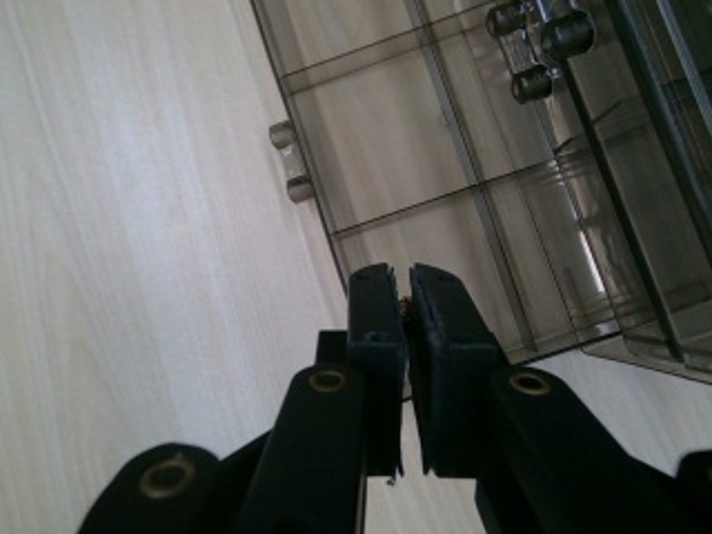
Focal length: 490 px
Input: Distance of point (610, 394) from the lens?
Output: Somewhere near 21.3 cm.
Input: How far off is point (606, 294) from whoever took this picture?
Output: I'd say 21.4 cm.
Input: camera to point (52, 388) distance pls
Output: The depth is 22.2 cm.
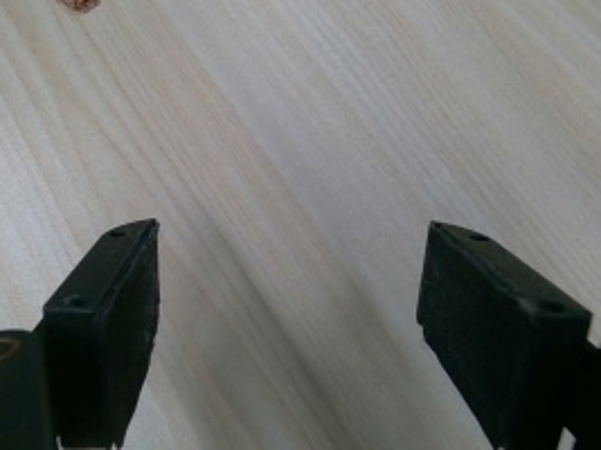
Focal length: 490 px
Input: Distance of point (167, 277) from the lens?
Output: Somewhere near 12.5 cm.
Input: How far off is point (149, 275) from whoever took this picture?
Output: I'd say 8.6 cm.
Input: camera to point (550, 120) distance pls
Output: The depth is 14.0 cm.
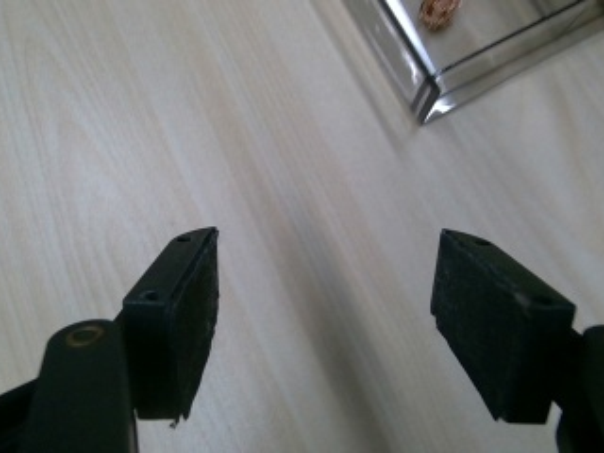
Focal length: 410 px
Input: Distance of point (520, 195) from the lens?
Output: Somewhere near 16.1 cm.
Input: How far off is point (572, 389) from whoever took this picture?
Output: I'd say 6.4 cm.
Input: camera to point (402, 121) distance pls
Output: The depth is 16.6 cm.
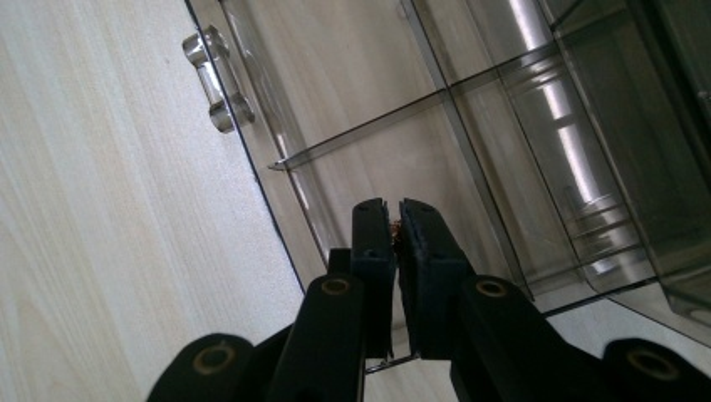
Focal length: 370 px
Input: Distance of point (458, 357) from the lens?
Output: Somewhere near 7.0 cm.
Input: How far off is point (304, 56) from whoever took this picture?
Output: I'd say 13.9 cm.
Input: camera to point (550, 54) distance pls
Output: The depth is 12.8 cm.
